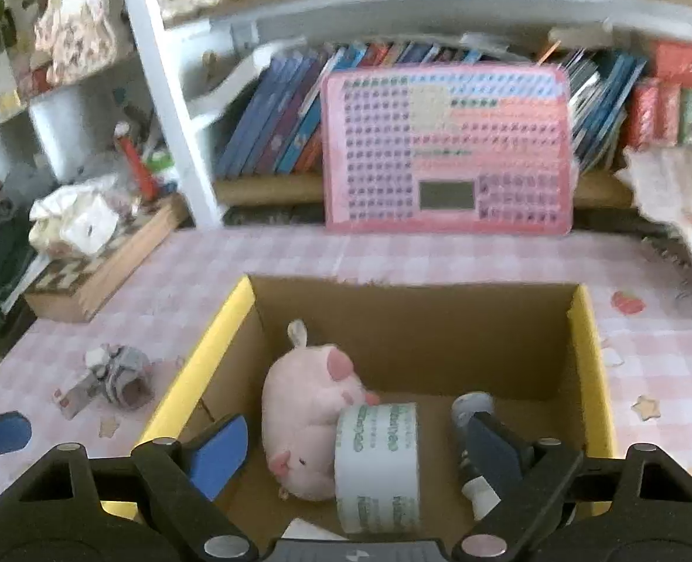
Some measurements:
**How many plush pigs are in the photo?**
One

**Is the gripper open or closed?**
The gripper is open.

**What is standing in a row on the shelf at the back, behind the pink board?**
Books

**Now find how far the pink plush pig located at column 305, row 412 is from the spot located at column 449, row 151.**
338 mm

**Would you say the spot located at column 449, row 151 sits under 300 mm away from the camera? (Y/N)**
N

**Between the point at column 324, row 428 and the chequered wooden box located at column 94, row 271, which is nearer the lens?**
the point at column 324, row 428

